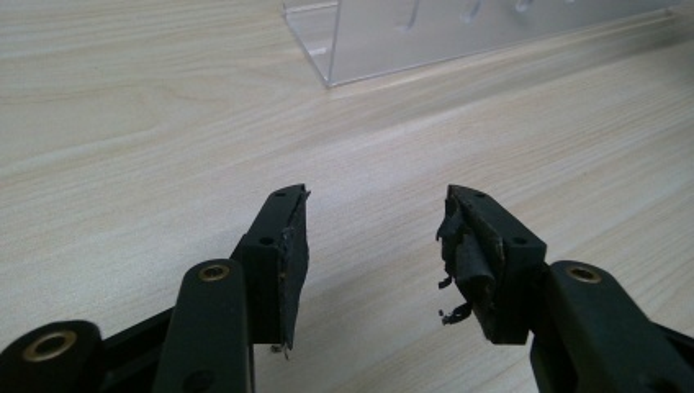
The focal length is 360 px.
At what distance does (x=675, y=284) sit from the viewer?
15.2 cm

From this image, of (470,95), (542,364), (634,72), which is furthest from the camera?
(634,72)

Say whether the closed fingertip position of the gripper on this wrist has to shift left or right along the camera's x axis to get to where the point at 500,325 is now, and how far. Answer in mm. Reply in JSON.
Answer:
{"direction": "right", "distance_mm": 23}

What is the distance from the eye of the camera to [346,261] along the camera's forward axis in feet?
0.45

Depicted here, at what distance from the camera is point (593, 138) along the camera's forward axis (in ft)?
0.63

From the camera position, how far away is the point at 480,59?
0.693ft

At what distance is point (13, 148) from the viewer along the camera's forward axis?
0.14 meters

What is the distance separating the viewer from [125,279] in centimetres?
12.2

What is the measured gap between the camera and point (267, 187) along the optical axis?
14.8 centimetres

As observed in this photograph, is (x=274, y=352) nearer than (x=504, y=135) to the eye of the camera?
Yes

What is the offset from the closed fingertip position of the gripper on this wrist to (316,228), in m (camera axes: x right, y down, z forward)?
(-0.022, 0.005, 0.029)

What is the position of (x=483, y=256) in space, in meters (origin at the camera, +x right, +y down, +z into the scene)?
(0.030, 0.013, 0.077)

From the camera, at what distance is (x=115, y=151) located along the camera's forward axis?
147 mm

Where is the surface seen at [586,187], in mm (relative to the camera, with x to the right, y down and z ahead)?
(118, -5, 173)

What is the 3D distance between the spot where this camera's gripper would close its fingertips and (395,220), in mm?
37

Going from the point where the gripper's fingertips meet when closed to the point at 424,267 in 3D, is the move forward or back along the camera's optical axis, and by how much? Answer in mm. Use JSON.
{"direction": "forward", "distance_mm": 27}

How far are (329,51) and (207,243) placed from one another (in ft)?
0.41

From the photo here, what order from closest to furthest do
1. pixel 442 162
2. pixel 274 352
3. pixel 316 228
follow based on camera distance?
pixel 274 352
pixel 316 228
pixel 442 162

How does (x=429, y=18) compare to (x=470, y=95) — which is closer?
(x=429, y=18)

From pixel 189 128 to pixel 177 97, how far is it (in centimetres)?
2.0

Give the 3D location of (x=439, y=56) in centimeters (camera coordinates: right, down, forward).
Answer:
(5.1, -7.8, 19.7)

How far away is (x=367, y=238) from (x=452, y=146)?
0.222 ft

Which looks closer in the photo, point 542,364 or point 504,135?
point 542,364

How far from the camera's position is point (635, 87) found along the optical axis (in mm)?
221

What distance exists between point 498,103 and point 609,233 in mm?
84

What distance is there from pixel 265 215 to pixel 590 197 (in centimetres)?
16.3

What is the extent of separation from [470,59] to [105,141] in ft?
0.64
